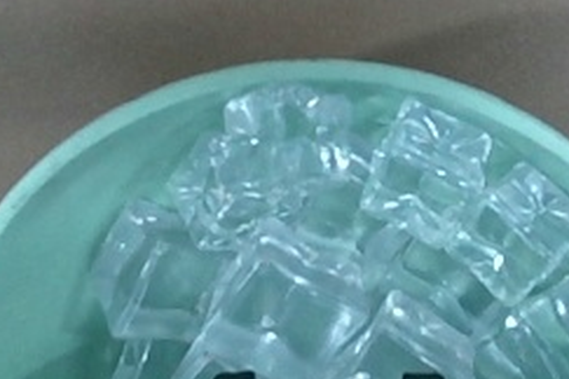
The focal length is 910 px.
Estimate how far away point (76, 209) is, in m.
0.165
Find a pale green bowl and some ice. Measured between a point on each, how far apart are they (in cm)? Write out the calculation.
Pale green bowl: at (19, 370), depth ~ 16.8 cm
Ice: at (525, 225), depth ~ 17.6 cm
Difference in the image plane ~ 9.9 cm
Depth difference = 17.6 - 16.8 = 0.8 cm
Distance = sqrt(difference in the image plane**2 + depth difference**2) = sqrt(9.9**2 + 0.8**2) = 9.9 cm
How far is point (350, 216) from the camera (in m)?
0.181
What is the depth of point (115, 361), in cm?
18.5
